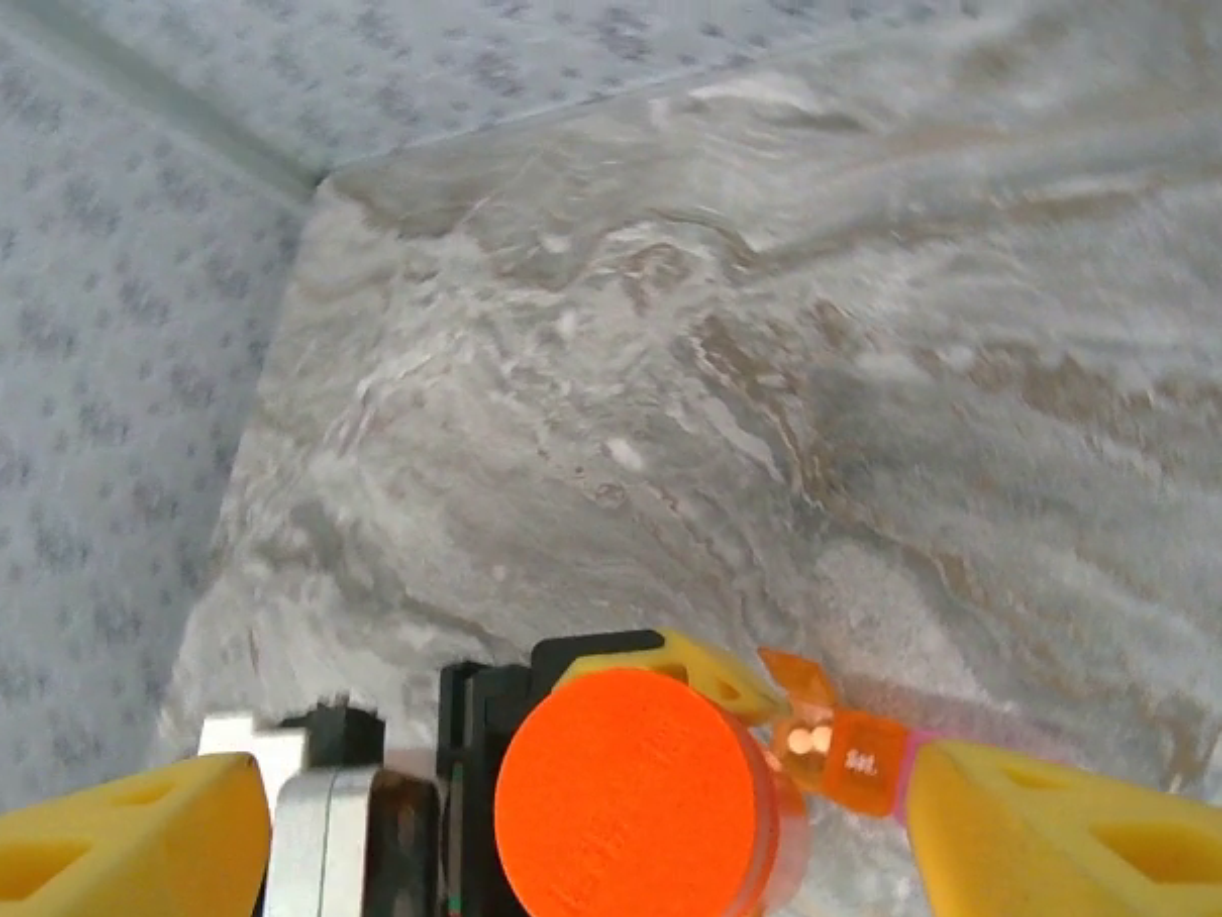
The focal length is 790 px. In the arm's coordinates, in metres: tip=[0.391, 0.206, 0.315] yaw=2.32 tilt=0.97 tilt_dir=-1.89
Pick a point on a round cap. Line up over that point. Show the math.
Round cap: at (637, 823)
Spot straight below the gripper: (770, 782)
Error right in the picture ~ -0.023 m
Error up in the picture ~ -0.006 m
Picture right, in the arm's axes = (cos(yaw), sin(yaw)) = (cos(2.32), sin(2.32)) = (-0.681, 0.732)
Picture up, in the arm's axes = (-sin(yaw), cos(yaw)) = (-0.732, -0.681)
Move = error right * picture right + error up * picture up = -0.023 * (-0.681, 0.732) + (-0.006) * (-0.732, -0.681) = (0.020, -0.013) m
New position = tip + move = (0.391, 0.206) + (0.020, -0.013) = (0.411, 0.193) m
Distance to move = sqrt(0.020**2 + (-0.013)**2) = 0.024 m
Already lined up (within 0.02 m)? 0.024 >= 0.02, so no
